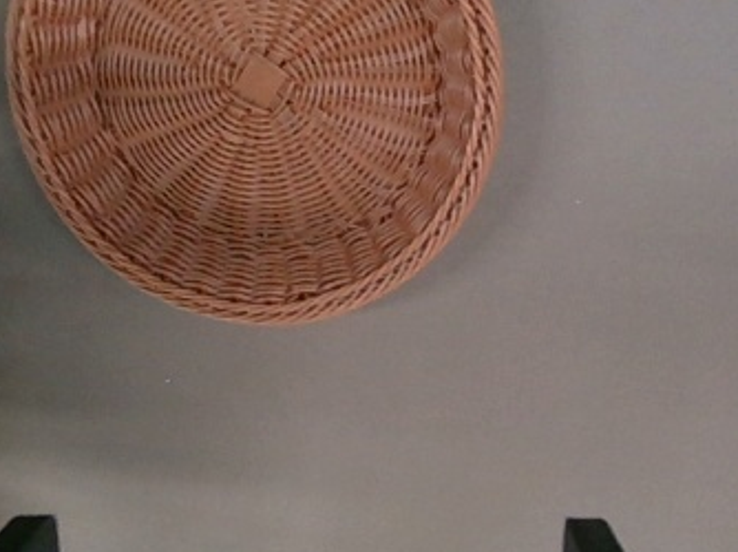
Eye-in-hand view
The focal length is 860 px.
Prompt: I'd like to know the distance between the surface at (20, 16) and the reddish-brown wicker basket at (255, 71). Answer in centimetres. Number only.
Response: 13.8

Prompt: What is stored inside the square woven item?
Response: It's round, not square, and it's empty.

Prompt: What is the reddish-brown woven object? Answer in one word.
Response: Basket

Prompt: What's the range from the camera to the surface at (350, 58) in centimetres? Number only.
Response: 52.2

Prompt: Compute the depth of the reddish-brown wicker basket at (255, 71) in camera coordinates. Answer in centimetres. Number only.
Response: 53.2

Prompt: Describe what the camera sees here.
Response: An empty, round, reddish-brown wicker basket sits on a plain grey surface, partly cut off by the top of the view. Two dark gripper tips show at the bottom edge. The rest of the surface is clear.

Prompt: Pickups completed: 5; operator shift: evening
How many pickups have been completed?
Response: 5 pickups

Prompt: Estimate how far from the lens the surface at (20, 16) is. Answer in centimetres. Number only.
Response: 49.5

